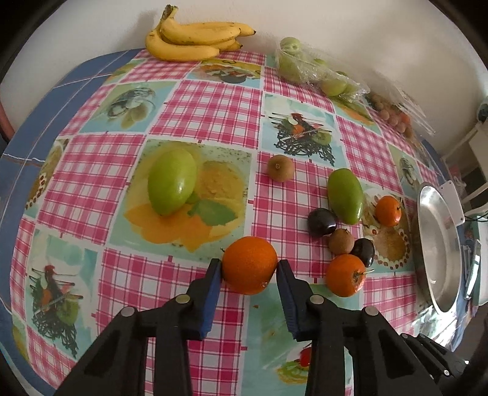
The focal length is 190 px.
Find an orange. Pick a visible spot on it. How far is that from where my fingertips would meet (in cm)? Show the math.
Where the fingertips would meet: at (246, 263), depth ~ 13.1 cm
Orange: at (249, 264), depth ~ 10.9 cm
Ahead = object depth - fingertip depth = 10.9 - 13.1 = -2.2 cm
Right of the fingertips ~ 0.2 cm
Down from the fingertips ~ -0.5 cm
Total distance = sqrt(ahead**2 + right**2 + down**2) = sqrt((-2.2)**2 + 0.2**2 + (-0.5)**2) = 2.3 cm
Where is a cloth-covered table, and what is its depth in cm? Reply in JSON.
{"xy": [213, 100], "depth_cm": 20.4}
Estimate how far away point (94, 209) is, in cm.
13.0
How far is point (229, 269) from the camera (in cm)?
11.1
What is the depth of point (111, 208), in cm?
13.4
